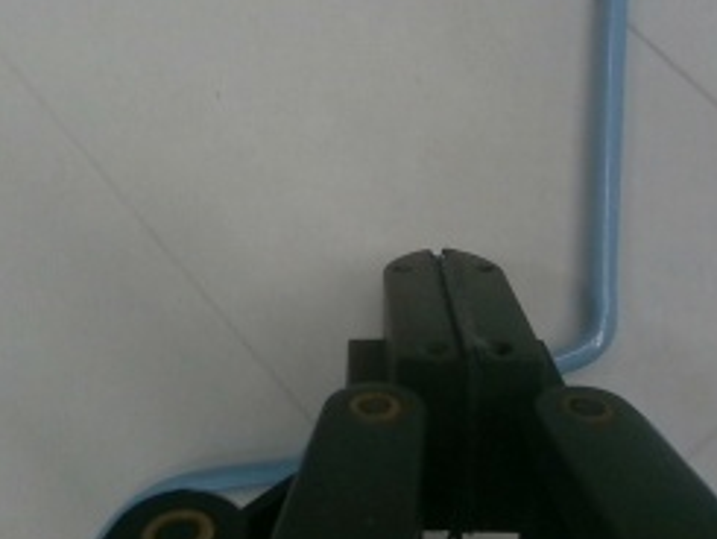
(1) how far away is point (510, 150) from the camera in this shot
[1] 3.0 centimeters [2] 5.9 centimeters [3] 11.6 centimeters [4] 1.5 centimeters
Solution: 3
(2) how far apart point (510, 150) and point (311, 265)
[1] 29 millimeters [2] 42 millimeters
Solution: 2
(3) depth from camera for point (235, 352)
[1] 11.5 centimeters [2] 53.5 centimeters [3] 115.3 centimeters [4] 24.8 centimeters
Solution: 1
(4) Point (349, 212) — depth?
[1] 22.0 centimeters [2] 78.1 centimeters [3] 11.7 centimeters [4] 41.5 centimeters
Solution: 3
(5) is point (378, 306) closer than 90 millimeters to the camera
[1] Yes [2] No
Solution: 2
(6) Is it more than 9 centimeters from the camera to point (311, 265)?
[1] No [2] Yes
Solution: 2
